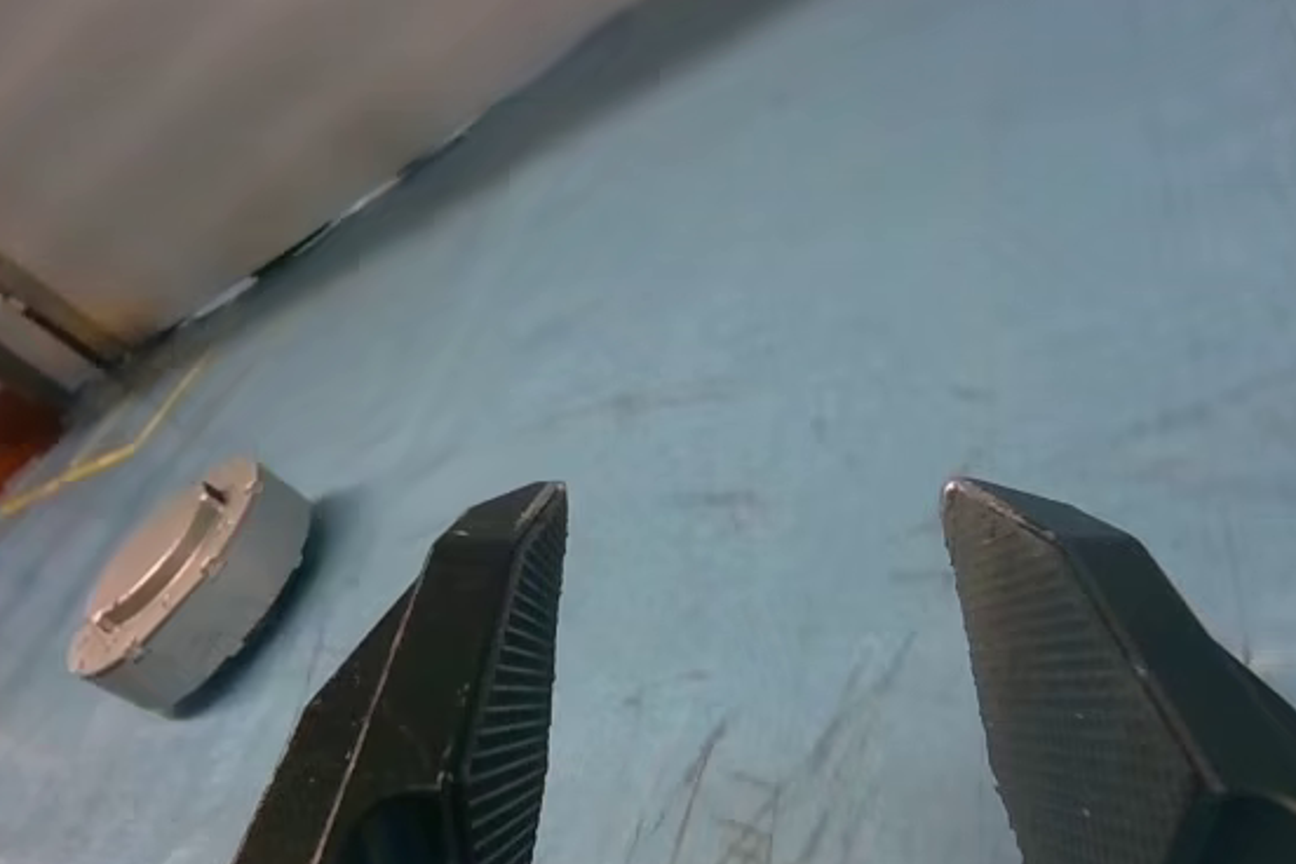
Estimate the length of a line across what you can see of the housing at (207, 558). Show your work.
True size ≈ 9.0 cm
Edges: (110, 692), (271, 472)
Size in pixels = √((271 - 110)² + (692 - 472)²) = 273 px
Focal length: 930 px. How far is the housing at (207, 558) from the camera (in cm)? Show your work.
Distance from the camera = focal length × true size / size in pixels = 930 × 9.0 / 273 = 30.7 cm
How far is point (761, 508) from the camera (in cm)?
22.9
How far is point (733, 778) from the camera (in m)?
0.182
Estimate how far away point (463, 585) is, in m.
0.077
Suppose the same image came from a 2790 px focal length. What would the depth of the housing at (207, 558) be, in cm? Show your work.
Distance from the camera = focal length × true size / size in pixels = 2790 × 9.0 / 273 = 92.0 cm
